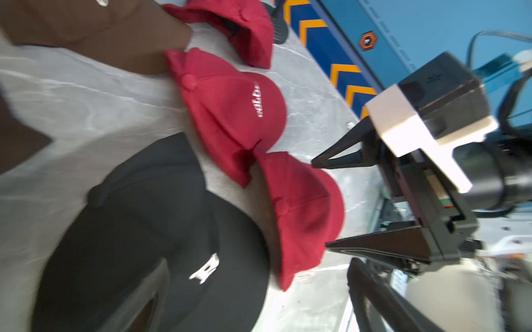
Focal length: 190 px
Input: how much further forward from fingertips to the red COLORADO cap at pixel (241, 17)
I need it in mm. Number only.
Output: 284
Input: Is the fingertip distance to the black cap at pixel (152, 222) shorter than 170 millimeters? Write 1 for yes and 0 for no.
Output: 1
Input: For alignment with the red COLORADO cap at pixel (241, 17), what lateral step should the arm take, in mm? Number only. Positive means right.
Output: -29
